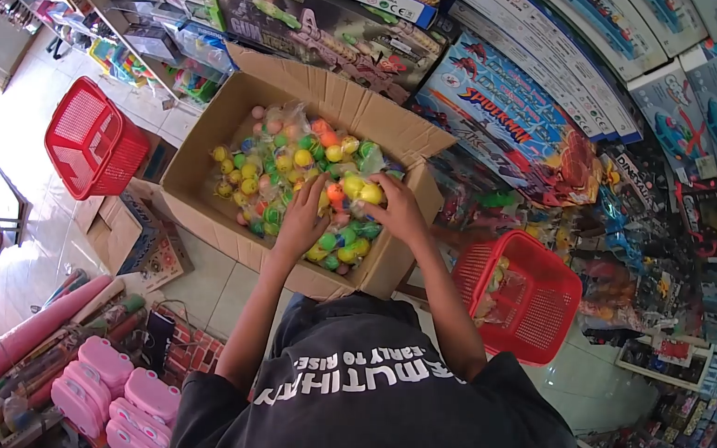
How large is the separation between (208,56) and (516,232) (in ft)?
3.405

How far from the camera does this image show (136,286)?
4.020 feet

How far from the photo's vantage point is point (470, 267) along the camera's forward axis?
0.753 m

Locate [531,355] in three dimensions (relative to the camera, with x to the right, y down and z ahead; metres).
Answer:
(0.525, 0.397, 0.681)

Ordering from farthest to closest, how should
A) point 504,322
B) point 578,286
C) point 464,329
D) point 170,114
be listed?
point 170,114 → point 504,322 → point 578,286 → point 464,329

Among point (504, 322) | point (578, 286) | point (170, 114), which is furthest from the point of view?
point (170, 114)

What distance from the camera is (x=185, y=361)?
1196 millimetres

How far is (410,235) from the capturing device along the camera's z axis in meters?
0.452

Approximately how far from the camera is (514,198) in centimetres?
84.1

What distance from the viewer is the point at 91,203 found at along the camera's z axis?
2.869 ft

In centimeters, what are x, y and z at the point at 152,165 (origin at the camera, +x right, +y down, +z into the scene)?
(-69.4, -19.4, 77.3)

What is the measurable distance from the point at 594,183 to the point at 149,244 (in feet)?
5.078

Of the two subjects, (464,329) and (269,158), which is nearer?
(464,329)

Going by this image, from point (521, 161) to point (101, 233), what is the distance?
1.519 metres

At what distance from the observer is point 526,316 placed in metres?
0.805

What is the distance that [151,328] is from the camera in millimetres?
1158

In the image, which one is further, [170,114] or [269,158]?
[170,114]

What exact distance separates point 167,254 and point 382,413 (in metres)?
1.331

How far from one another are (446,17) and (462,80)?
0.131m

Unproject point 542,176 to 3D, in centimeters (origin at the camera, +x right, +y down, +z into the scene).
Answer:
(37.7, -9.3, 49.3)

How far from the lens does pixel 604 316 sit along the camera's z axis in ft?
3.453

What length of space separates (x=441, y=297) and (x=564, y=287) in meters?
0.568
